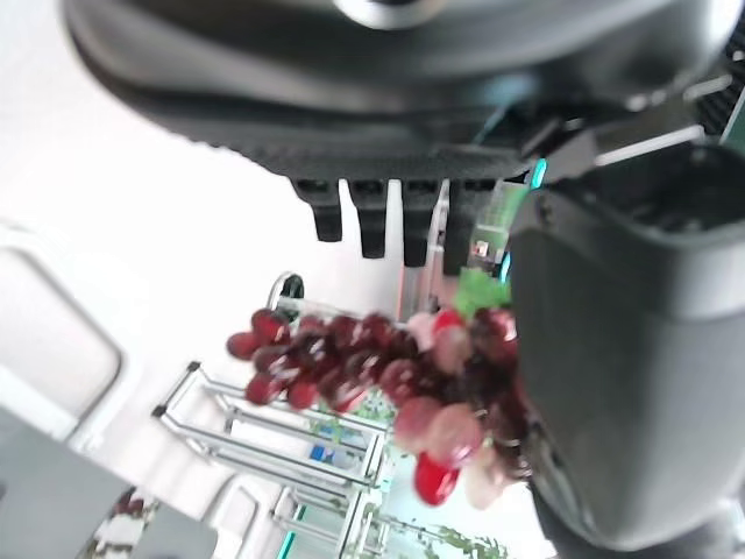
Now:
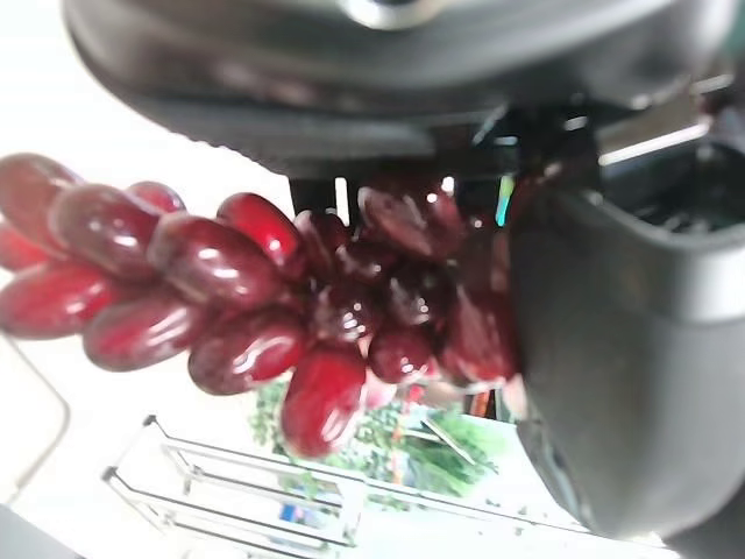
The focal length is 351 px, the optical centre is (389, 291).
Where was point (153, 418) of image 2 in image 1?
[197, 365]
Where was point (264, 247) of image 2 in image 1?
moved
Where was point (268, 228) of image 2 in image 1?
moved
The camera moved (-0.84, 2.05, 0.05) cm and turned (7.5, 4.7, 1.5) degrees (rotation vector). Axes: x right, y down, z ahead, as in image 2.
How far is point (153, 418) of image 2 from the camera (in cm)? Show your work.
Same point in image 1: (197, 365)
Lens distortion: small
Corrected for the turn = (197, 365) rotated by (-7.5, -4.7, -1.5) degrees = (152, 426)
Disparity in y = 426 - 418 = 8 px, too small to triangulate
Depth: about 105.4 cm
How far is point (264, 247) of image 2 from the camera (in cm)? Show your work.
Same point in image 1: it moved, so can't triangulate
Depth: about 8.6 cm
